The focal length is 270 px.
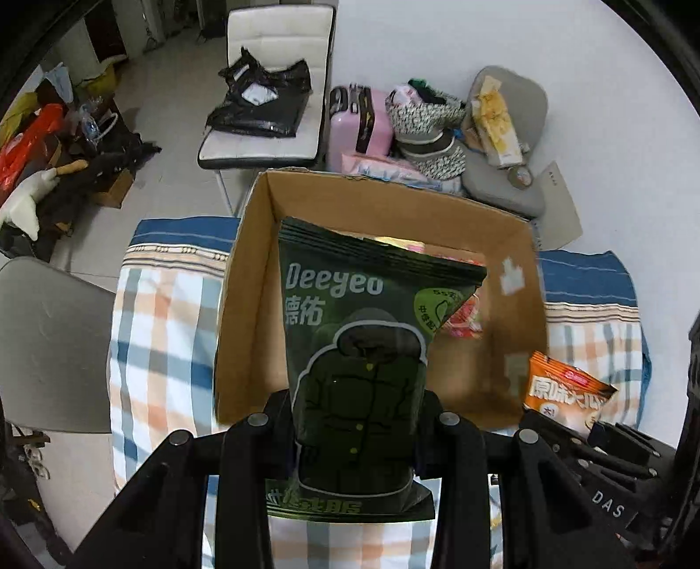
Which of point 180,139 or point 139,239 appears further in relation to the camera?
point 180,139

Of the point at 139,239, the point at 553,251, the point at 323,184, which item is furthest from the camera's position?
the point at 553,251

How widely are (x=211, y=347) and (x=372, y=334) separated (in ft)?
0.937

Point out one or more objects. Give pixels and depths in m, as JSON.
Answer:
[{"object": "open cardboard box", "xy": [516, 306], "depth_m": 0.304}, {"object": "grey chair", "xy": [497, 191], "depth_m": 0.867}, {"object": "pink suitcase", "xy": [358, 125], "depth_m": 0.818}, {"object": "dark green Deeyeo packet", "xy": [349, 315], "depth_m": 0.075}, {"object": "black bag", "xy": [265, 102], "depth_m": 0.772}]

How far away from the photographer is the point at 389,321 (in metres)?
0.074

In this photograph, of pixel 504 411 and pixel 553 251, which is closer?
pixel 504 411

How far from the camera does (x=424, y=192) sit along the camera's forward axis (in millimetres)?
278

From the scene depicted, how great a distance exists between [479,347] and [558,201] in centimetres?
93.1

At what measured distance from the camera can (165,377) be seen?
0.268 m

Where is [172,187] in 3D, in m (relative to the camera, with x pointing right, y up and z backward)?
(-0.974, 0.542, -1.189)

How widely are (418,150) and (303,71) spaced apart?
0.536 m

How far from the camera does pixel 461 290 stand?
3.14 inches

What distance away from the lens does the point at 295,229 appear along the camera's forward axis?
0.080 metres

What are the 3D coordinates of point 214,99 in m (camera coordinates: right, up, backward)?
(-1.002, 1.388, -1.475)

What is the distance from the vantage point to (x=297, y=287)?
0.078 metres

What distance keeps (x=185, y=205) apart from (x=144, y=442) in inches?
49.38

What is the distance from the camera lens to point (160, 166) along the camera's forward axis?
4.023 ft

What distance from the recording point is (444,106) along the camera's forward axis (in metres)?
0.759
